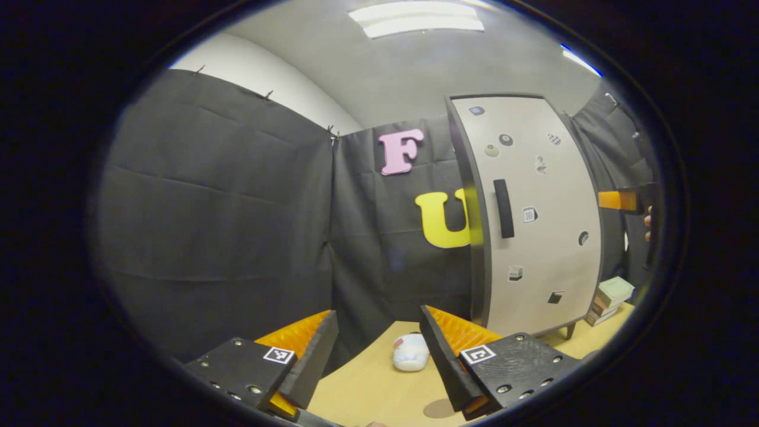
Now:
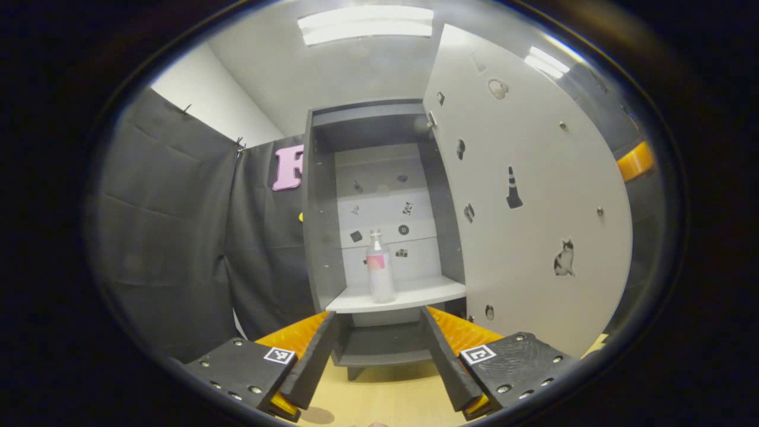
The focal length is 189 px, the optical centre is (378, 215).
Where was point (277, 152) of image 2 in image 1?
[380, 138]
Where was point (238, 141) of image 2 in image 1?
[329, 129]
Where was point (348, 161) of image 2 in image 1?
hidden
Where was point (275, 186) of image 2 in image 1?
[384, 171]
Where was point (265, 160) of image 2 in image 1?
[367, 146]
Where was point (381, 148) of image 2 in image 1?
hidden
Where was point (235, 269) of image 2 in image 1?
[338, 255]
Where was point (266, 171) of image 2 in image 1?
[371, 156]
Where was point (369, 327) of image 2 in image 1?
hidden
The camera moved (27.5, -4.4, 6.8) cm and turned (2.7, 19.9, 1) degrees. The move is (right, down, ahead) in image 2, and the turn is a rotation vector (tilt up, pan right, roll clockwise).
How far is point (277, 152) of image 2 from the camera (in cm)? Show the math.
Same point in image 1: (380, 138)
Lens distortion: too large to triangulate
Estimated depth ≈ 110.2 cm
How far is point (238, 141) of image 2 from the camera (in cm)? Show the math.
Same point in image 1: (329, 129)
Lens distortion: too large to triangulate
Estimated depth ≈ 111.3 cm
